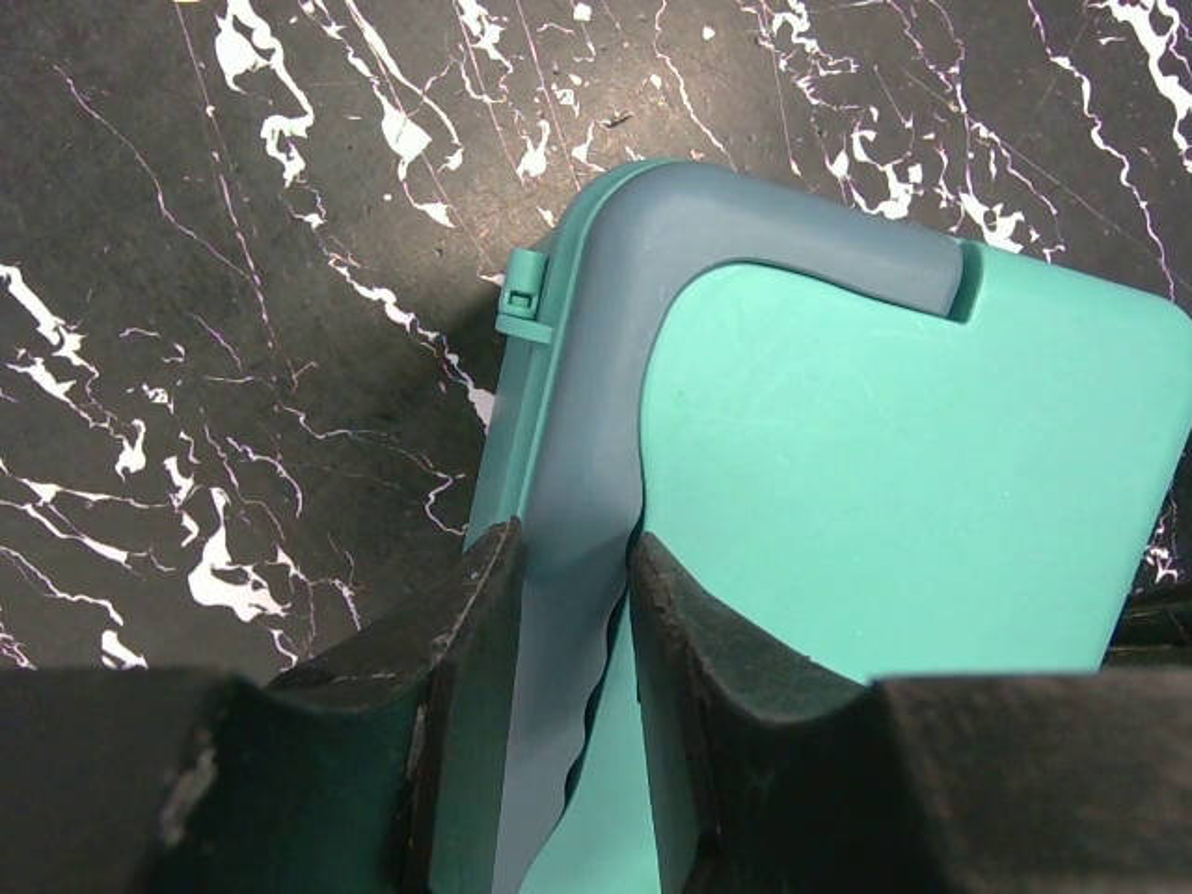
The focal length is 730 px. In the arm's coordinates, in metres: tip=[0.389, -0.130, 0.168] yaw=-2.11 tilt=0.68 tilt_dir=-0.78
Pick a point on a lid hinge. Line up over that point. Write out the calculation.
Lid hinge: at (528, 265)
Where the gripper would land: (574, 545)
Gap right in the image ≈ -0.006 m
Gap up in the image ≈ 0.056 m
Image right, in the arm's axes = (cos(yaw), sin(yaw)) = (cos(-2.11), sin(-2.11)) = (-0.513, -0.858)
Image up, in the arm's axes = (-sin(yaw), cos(yaw)) = (0.858, -0.513)
Move = gap right × image right + gap up × image up = -0.006 × (-0.513, -0.858) + 0.056 × (0.858, -0.513) = (0.051, -0.024) m
Goal = tip + move = (0.389, -0.130) + (0.051, -0.024) = (0.440, -0.154) m
Length of the move = √(0.051² + (-0.024)²) = 0.056 m
Lined up before moving (within 0.02 m)? 0.056 ≥ 0.02, so no
